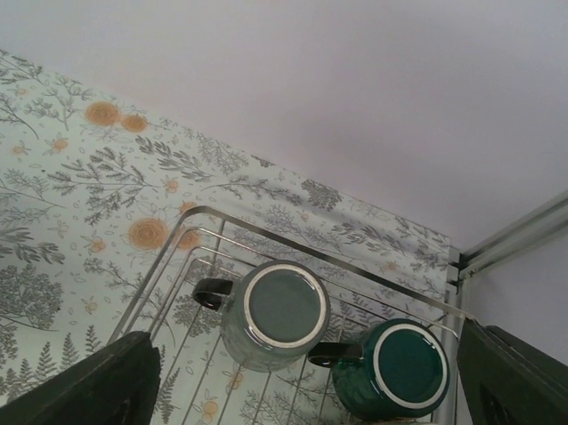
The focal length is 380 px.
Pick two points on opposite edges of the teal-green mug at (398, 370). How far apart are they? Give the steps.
Real size ≈ 11.2 cm
Opposite edges: (335, 391), (445, 355)
Size in the image = √((445 − 335)² + (391 − 355)²) = 116 px
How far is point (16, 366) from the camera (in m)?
0.34
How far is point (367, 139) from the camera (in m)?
0.44
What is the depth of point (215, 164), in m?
0.50
